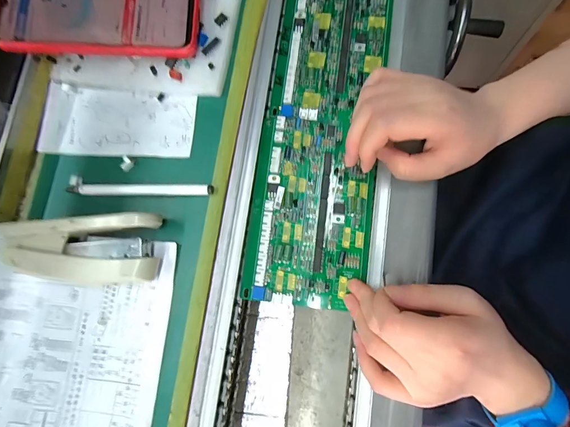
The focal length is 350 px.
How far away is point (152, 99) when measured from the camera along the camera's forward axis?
0.317 meters

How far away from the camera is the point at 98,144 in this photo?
1.045 feet

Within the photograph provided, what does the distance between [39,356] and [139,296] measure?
0.089 meters

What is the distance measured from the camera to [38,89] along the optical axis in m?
0.328

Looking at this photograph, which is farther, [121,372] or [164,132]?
[164,132]

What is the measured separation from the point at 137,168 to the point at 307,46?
7.26 inches

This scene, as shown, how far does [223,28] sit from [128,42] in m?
0.078

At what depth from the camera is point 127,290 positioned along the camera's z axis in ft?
0.943

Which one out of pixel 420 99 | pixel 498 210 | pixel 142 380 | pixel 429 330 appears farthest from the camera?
pixel 498 210

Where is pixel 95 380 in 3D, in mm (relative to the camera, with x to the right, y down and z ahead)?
(-143, 127, 275)

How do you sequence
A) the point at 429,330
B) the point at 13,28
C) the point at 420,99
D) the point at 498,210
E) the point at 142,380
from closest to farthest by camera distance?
the point at 429,330, the point at 420,99, the point at 142,380, the point at 13,28, the point at 498,210

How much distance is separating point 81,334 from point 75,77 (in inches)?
8.62

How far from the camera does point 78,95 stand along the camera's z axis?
33.0 centimetres

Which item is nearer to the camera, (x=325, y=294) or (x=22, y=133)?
(x=325, y=294)

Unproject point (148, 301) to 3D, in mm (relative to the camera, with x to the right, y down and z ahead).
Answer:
(-106, 69, 282)

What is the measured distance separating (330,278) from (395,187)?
0.089m

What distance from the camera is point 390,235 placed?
0.898ft

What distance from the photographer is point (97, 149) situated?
0.317m

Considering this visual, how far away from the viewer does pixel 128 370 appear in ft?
0.893

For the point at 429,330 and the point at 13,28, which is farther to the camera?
the point at 13,28

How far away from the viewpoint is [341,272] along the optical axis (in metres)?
0.277

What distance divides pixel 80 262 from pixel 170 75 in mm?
167

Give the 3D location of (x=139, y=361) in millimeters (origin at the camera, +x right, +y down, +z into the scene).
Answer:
(-109, 112, 272)
